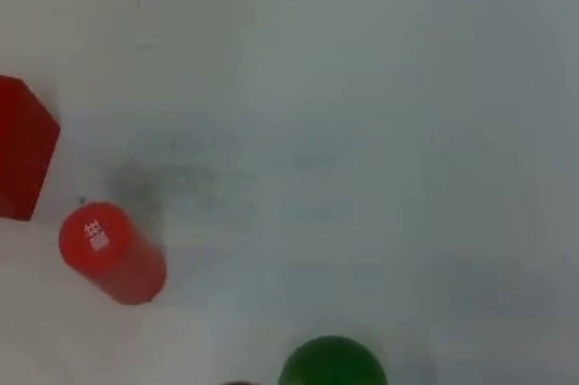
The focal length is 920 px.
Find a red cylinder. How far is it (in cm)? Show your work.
Position in the image: (102, 243)
Edges: (89, 279), (137, 231)
Apparent span = sqrt((137 - 89)^2 + (279 - 231)^2) = 68 px
True span ≈ 2.6 cm
Depth = focal length * true span / apparent span = 920 * 2.6 / 68 = 35.2 cm
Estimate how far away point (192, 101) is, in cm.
44.2
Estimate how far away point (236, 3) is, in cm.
46.1
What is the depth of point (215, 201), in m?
0.421
